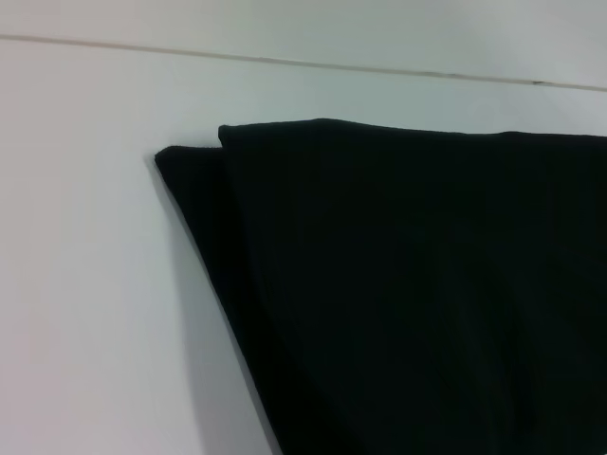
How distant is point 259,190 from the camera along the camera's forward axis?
0.290m

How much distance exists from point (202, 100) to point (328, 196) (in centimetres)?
9.1

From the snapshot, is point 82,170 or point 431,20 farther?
point 431,20

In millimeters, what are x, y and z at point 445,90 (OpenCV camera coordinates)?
(114, -108, 448)

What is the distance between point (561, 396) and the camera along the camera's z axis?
0.283 metres

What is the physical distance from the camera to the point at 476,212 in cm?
35.4

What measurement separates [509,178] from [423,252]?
0.398 ft

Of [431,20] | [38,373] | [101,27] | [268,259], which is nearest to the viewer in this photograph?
[38,373]

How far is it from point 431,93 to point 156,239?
26.4 cm

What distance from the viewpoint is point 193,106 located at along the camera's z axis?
32.0 cm

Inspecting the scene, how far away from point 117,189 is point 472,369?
184 mm

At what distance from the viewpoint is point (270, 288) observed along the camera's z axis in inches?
9.98

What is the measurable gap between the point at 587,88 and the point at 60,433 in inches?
22.01

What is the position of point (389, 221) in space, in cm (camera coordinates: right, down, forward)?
(5.0, -0.5, 31.5)

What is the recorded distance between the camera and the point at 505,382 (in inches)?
10.91

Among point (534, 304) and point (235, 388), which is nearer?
point (235, 388)

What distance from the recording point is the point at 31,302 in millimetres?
219

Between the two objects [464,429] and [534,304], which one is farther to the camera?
[534,304]

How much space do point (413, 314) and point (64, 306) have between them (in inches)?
6.14

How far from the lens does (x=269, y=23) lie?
406 mm

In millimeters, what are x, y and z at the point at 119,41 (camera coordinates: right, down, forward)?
(-100, -107, 327)

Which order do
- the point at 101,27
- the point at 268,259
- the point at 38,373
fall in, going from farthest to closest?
1. the point at 101,27
2. the point at 268,259
3. the point at 38,373

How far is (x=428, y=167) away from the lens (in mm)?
361
